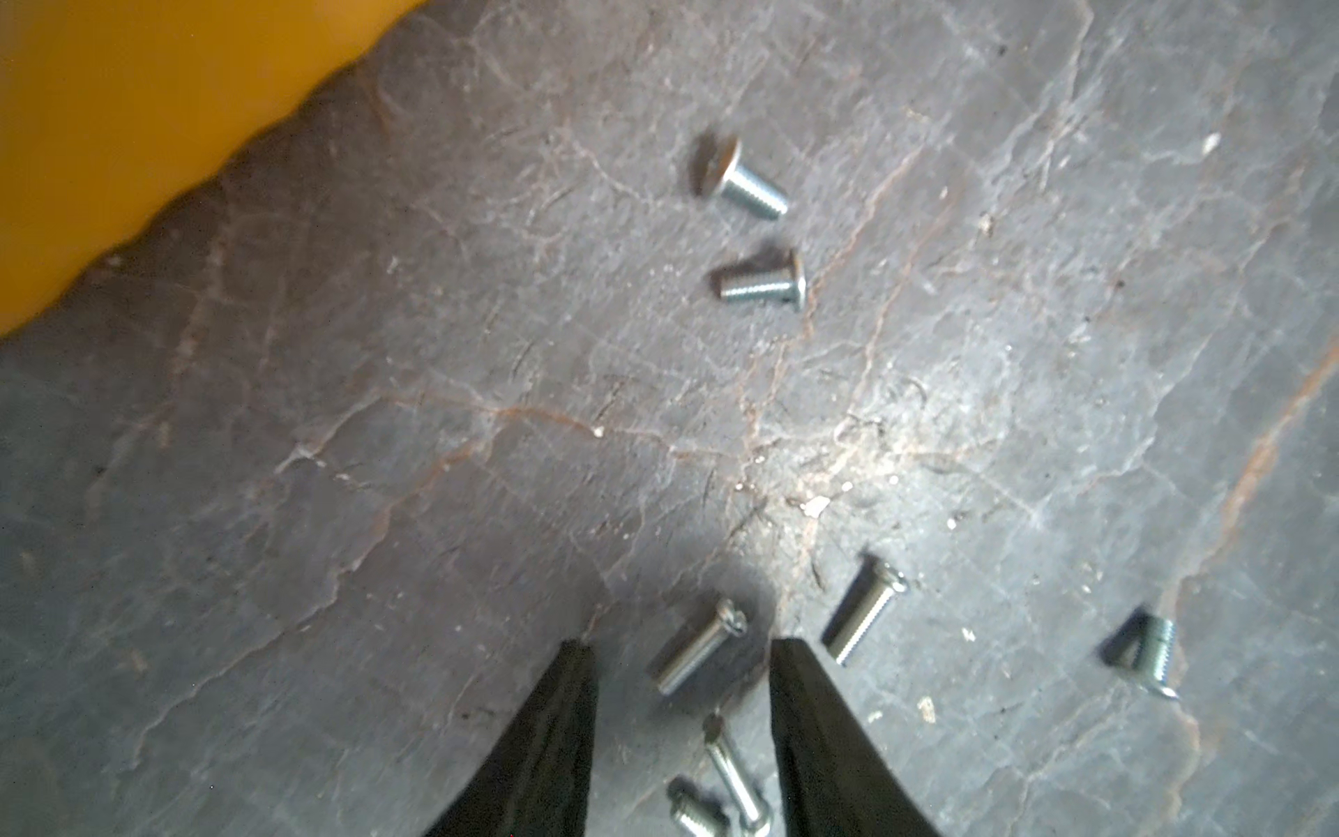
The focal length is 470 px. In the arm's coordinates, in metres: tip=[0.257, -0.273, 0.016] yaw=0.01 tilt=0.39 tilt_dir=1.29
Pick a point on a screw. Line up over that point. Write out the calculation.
Screw: at (727, 626)
Going straight down, the gripper lands at: (674, 660)
Gap right in the image ≈ 0.011 m
Gap up in the image ≈ 0.008 m
Image right, in the arm's axes = (cos(yaw), sin(yaw)) = (cos(0.01), sin(0.01)) = (1.000, 0.010)
Image up, in the arm's axes = (-sin(yaw), cos(yaw)) = (-0.010, 1.000)
Move = gap right * image right + gap up * image up = 0.011 * (1.000, 0.010) + 0.008 * (-0.010, 1.000) = (0.011, 0.008) m
Goal = tip + move = (0.257, -0.273) + (0.011, 0.008) = (0.268, -0.265) m
Length of the move = sqrt(0.011^2 + 0.008^2) = 0.014 m
Lined up before moving (within 0.02 m)? 0.014 < 0.02, so yes
